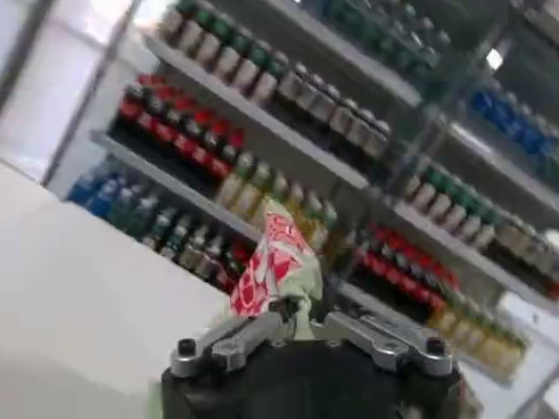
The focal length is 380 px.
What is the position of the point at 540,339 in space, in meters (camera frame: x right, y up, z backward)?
(1.583, -0.792, -2.265)

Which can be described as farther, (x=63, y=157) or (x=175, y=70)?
(x=175, y=70)

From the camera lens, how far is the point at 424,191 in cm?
139.6

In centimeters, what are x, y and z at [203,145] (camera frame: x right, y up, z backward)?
(-26.3, 22.0, -129.1)

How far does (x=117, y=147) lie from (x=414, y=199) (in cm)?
107.9

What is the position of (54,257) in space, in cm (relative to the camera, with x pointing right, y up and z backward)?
(-27.8, -6.0, -45.6)

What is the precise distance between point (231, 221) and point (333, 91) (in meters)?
0.575

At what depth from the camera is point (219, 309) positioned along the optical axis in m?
0.581

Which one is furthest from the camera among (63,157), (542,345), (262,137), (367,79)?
(542,345)

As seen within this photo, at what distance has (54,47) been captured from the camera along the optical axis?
1.775 m

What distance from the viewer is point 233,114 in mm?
1527

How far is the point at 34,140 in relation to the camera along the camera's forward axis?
1.854 metres

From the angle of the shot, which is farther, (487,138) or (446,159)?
(446,159)

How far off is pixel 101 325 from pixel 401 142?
3.771 ft

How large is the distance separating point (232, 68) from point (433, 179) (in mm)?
823

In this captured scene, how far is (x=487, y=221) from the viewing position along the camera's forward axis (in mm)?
1436

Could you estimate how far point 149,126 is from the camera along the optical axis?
1.257 metres

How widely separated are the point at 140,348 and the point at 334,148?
107.8cm

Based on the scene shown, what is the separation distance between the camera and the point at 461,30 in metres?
1.317

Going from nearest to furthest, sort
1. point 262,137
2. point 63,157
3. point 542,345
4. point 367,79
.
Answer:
point 63,157 < point 367,79 < point 262,137 < point 542,345

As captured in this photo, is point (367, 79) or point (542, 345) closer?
point (367, 79)

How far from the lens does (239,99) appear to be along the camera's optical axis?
1.254m

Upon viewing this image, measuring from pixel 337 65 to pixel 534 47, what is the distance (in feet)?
2.363
